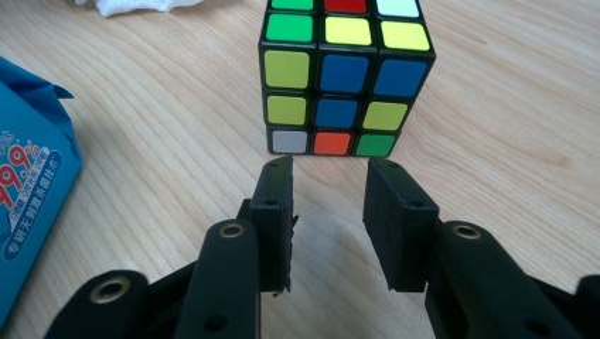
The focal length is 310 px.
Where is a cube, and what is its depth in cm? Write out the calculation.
Location: (345, 75)
Opposite edges: (261, 78), (425, 78)
Size in pixels = 425 - 261 = 164 px
Physical size ≈ 4.8 cm
Depth = focal length * physical size / size in pixels = 310 * 4.8 / 164 = 9.1 cm
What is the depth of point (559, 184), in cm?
13.7
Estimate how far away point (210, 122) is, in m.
0.149
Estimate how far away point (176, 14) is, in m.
0.200
